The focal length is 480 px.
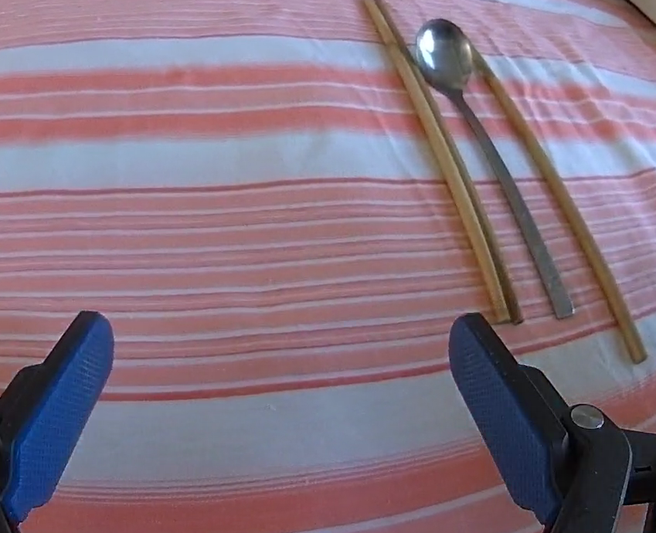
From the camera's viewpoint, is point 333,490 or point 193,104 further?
point 193,104

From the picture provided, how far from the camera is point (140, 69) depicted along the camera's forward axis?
0.205m

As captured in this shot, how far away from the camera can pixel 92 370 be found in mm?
97

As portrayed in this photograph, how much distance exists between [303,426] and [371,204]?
3.60 inches

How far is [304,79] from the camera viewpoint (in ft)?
0.727

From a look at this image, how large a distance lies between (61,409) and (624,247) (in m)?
0.239

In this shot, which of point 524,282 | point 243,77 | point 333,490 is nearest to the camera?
point 333,490

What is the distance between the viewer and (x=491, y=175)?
21.3 centimetres

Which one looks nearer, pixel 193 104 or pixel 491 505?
pixel 491 505

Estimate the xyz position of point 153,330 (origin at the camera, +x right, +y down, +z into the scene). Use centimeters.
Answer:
(-5.4, 2.1, 14.3)

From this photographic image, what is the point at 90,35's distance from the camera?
0.701 feet

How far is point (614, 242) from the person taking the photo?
0.206 meters

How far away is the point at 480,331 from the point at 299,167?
0.112m

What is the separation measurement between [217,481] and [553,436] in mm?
90

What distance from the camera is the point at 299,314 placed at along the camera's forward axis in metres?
0.157

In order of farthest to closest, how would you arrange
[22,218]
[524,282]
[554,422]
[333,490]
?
[524,282]
[22,218]
[333,490]
[554,422]

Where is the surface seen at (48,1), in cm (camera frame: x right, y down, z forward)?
(-17.2, -15.9, 22.4)

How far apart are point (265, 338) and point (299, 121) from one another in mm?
103

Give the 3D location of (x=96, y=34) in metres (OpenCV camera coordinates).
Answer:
(-0.125, -0.124, 0.215)

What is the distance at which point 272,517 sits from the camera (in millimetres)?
120

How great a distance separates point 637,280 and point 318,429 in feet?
0.545

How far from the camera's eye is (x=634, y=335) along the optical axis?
0.581 ft
